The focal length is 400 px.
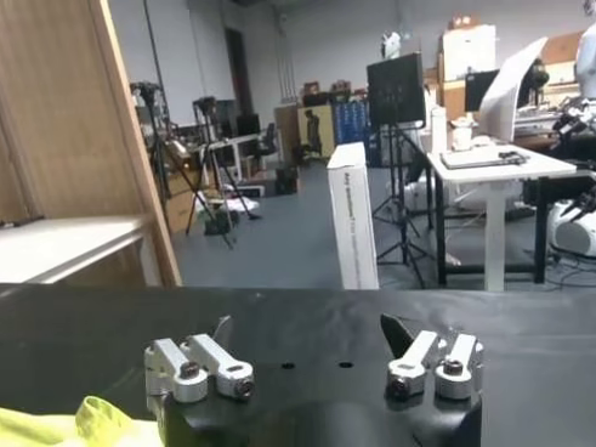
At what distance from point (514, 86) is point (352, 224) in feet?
4.561

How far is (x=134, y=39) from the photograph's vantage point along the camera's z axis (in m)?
5.452

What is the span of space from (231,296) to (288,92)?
22.707 feet

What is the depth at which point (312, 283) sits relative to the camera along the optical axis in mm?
2560

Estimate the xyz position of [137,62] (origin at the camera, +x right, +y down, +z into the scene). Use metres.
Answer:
(-2.230, -2.234, 5.514)

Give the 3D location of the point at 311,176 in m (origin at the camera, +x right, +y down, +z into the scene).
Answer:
(0.202, -0.719, 6.214)

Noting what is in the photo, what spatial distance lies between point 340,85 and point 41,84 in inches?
232.73

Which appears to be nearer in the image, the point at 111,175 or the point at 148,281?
the point at 148,281

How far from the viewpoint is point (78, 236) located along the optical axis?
4.084 ft

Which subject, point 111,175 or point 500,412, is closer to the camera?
point 500,412

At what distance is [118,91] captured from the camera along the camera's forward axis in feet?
4.181

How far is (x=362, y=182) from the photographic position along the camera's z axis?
118.7cm

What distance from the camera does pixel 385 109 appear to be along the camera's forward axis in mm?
2161

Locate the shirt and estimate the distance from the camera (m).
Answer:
(20, 425), 0.366 m

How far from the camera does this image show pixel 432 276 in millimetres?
2335

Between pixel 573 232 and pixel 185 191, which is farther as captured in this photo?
pixel 185 191

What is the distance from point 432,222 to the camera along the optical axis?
3.175 m

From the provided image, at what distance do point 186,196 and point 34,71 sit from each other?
2671 millimetres
